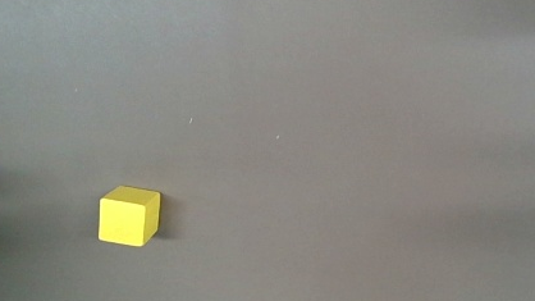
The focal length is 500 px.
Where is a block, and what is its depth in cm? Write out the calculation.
Pixel: (129, 210)
Endpoints: (100, 212), (157, 219)
Apparent span = √((157 − 100)² + (219 − 212)²) = 57 px
Actual span ≈ 6.1 cm
Distance = focal length × actual span / apparent span = 500 × 6.1 / 57 = 53.5 cm
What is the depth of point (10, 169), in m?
0.572
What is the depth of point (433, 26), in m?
0.529
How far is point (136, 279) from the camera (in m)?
0.607
